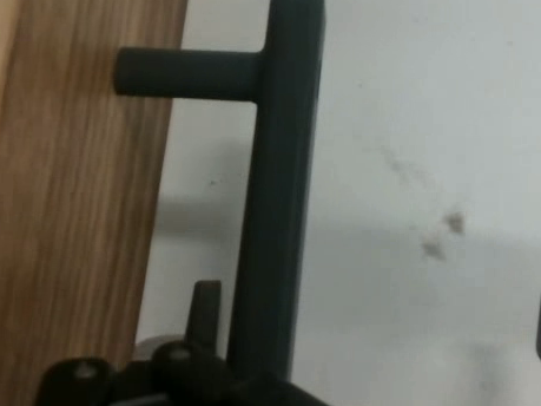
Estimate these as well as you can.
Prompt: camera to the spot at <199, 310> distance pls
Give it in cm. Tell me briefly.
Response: The spot at <199, 310> sits 15.9 centimetres from the camera.

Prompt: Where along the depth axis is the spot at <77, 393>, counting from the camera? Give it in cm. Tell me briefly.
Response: The spot at <77, 393> has a depth from the camera of 11.5 centimetres.

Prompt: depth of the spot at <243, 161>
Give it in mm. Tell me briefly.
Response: In this image, the depth of the spot at <243, 161> is roughly 258 millimetres.

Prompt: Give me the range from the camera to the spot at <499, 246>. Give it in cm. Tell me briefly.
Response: The spot at <499, 246> lies at roughly 23.8 centimetres from the camera.

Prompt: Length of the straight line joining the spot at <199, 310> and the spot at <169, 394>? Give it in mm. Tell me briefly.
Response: The spot at <199, 310> and the spot at <169, 394> are 36 millimetres apart.

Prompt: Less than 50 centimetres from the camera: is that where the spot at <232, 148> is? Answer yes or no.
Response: Yes

